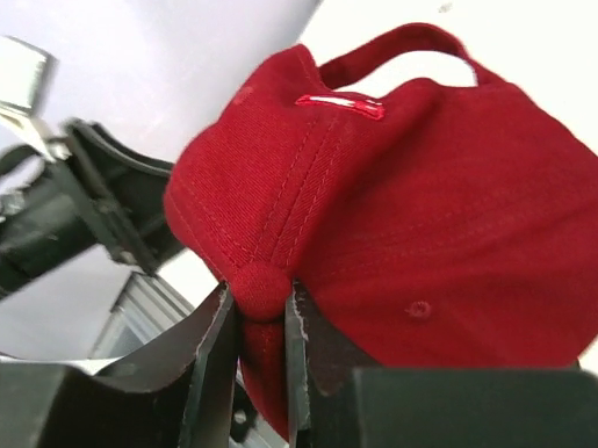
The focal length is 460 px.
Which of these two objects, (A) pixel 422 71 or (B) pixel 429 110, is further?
(A) pixel 422 71

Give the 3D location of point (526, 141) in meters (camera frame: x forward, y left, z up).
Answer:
(0.198, -0.097, 0.035)

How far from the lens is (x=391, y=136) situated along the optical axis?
0.168m

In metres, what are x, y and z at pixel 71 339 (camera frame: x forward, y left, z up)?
(0.873, 0.451, -0.229)

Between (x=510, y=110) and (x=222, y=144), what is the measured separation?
133mm

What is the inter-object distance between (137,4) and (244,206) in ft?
2.346

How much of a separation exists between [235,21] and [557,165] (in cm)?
77.7

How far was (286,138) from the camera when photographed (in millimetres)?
148

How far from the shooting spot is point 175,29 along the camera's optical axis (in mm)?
776

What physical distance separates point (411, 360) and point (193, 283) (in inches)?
28.49

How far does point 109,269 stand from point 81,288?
61 mm

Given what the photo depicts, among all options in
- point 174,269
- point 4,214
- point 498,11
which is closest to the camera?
point 4,214

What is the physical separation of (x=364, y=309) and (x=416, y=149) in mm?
70

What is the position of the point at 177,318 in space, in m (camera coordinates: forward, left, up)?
(0.831, 0.227, -0.176)

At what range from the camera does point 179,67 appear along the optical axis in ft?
2.648

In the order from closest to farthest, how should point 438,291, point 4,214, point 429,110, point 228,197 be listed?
point 228,197 → point 438,291 → point 429,110 → point 4,214

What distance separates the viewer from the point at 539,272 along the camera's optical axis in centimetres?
17.3

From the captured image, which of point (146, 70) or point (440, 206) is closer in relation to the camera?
point (440, 206)

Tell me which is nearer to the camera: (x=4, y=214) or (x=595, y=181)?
(x=595, y=181)

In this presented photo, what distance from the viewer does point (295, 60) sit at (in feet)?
0.636

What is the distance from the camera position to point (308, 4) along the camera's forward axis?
0.950 m

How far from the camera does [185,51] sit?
0.804 metres

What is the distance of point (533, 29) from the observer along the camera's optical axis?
659mm
